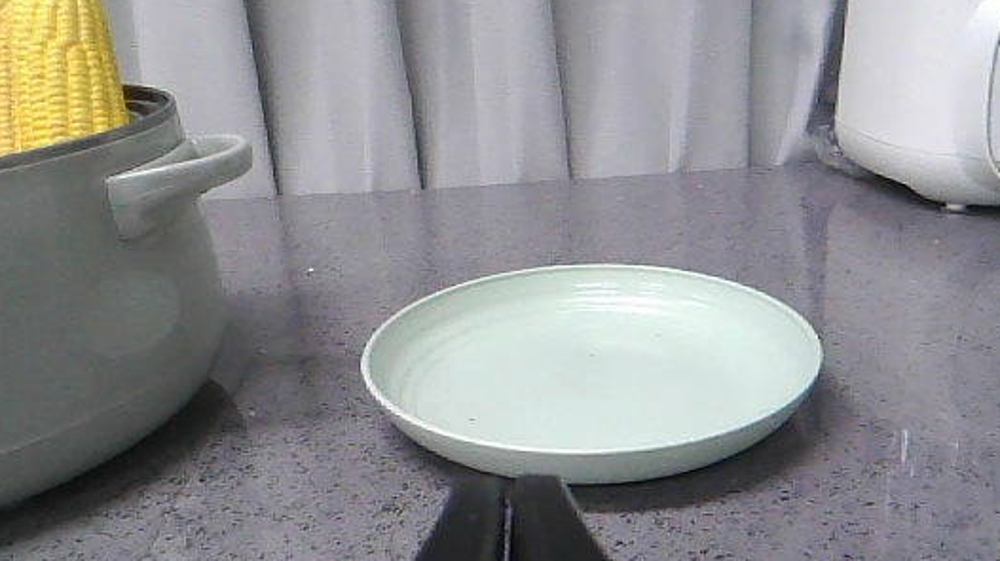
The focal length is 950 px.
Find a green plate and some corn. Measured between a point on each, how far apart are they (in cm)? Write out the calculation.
Green plate: pixel (592, 362), depth: about 44.4 cm
Corn: pixel (19, 29), depth: about 41.4 cm
Gap in the image plane: about 29.0 cm
Depth gap = 44.4 - 41.4 = 3.0 cm
Straight-line distance = sqrt(gap in the image plane^2 + depth gap^2) = sqrt(29.0^2 + 3.0^2) = 29.2 cm
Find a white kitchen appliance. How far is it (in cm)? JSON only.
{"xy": [985, 48], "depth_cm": 58.3}
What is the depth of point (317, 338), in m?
0.515
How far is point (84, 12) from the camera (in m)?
0.421
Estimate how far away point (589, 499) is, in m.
0.350
